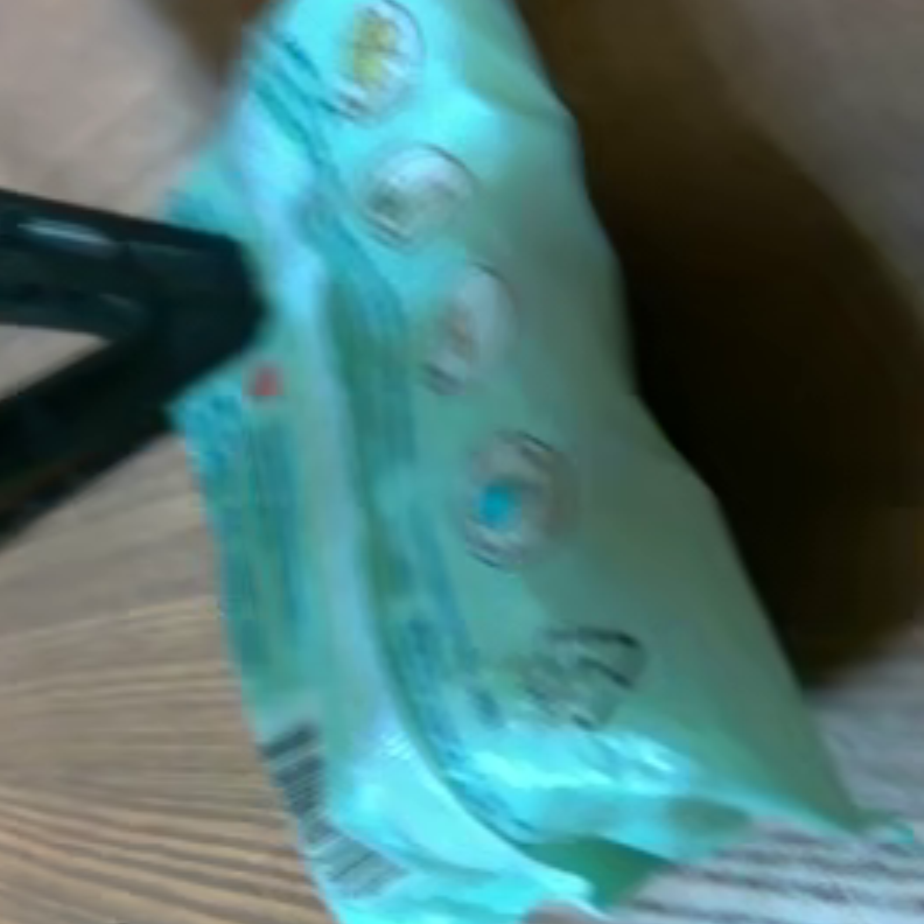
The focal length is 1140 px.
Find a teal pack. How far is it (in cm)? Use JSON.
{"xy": [530, 715], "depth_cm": 11.0}
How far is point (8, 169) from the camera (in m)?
0.239
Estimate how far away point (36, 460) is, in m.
0.138
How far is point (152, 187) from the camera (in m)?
0.202
